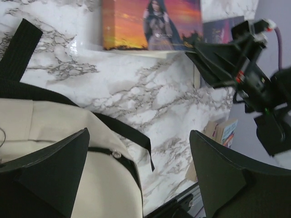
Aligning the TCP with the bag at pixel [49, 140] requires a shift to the left.
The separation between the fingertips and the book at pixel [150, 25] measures 0.168 m.
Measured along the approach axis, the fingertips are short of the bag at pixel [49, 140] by 0.036 m.
